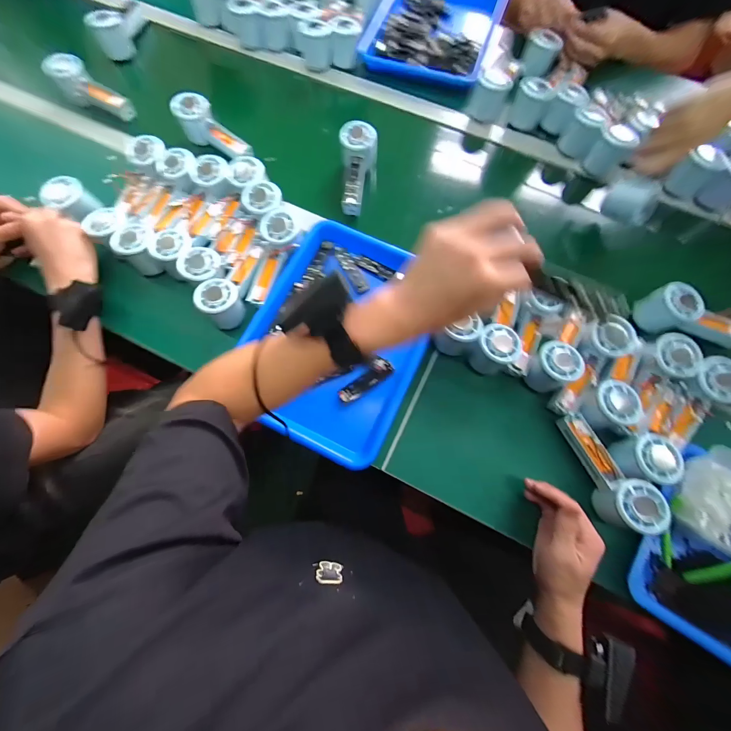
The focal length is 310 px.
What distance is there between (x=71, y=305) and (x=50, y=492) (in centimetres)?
29.3

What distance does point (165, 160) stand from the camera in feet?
1.699

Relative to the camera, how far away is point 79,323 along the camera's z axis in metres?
0.445

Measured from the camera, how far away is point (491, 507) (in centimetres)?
45.3

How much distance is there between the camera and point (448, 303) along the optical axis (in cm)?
26.2

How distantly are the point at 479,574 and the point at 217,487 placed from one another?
0.424m

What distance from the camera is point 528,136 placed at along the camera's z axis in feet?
2.071

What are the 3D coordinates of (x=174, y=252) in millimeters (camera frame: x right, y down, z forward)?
(-287, -169, 470)

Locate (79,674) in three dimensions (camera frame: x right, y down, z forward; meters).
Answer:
(-0.127, 0.137, 0.139)

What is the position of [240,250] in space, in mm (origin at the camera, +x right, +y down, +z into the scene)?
(-202, -186, 504)

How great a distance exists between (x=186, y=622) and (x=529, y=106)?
2.831 feet

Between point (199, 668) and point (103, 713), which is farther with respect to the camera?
point (199, 668)

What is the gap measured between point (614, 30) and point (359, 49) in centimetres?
47.6

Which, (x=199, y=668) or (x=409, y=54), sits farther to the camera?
(x=409, y=54)

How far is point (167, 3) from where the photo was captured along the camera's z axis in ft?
2.799

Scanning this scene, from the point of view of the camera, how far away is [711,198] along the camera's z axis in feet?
1.818

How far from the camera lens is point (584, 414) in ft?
1.407

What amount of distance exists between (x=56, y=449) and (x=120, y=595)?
0.422 m

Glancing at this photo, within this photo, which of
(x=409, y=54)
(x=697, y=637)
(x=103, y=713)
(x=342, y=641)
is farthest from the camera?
(x=409, y=54)

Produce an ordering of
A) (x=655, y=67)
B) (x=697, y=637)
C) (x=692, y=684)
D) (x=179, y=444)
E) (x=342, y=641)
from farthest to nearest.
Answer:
(x=655, y=67)
(x=692, y=684)
(x=697, y=637)
(x=179, y=444)
(x=342, y=641)

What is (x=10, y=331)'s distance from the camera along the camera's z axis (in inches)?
23.93

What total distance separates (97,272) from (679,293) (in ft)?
2.926

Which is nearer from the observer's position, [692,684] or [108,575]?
[108,575]
